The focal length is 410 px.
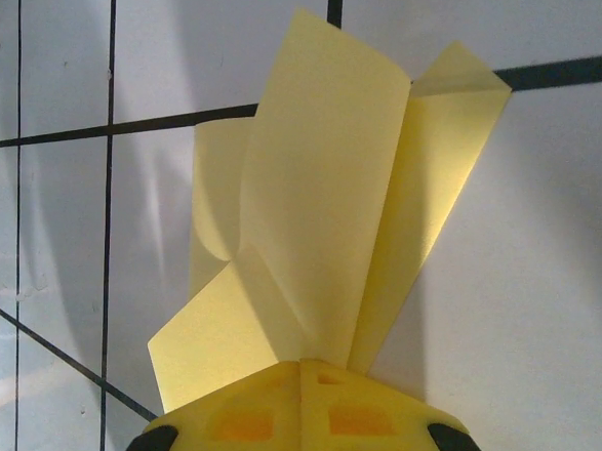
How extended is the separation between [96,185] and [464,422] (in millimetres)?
149

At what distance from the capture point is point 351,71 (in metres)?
0.080

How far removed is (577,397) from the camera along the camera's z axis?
0.063 meters

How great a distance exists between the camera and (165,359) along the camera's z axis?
0.419 feet

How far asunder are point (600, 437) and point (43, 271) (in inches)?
8.53

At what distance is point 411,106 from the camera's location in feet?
0.260

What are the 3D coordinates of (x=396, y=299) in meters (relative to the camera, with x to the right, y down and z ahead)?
(0.019, 0.015, 0.081)

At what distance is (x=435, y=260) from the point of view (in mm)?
77

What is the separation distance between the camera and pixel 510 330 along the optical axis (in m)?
0.069

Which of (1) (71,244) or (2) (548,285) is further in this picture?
(1) (71,244)

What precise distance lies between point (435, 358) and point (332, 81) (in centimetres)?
5.8

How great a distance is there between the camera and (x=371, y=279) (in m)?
0.084

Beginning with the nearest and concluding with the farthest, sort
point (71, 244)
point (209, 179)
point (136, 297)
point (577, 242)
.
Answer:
point (577, 242) → point (209, 179) → point (136, 297) → point (71, 244)

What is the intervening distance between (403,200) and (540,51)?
0.033 metres

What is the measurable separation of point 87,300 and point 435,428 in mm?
150

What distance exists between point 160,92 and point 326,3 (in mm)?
65

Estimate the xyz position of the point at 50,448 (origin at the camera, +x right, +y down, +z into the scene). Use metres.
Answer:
(-0.123, 0.110, 0.192)

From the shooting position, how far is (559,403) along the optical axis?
0.065 m

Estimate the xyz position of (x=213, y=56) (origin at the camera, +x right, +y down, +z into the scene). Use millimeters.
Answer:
(-25, -48, 115)

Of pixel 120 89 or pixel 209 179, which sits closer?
pixel 209 179

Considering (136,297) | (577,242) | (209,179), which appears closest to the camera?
(577,242)

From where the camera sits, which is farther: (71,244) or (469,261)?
(71,244)

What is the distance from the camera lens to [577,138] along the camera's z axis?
0.063m
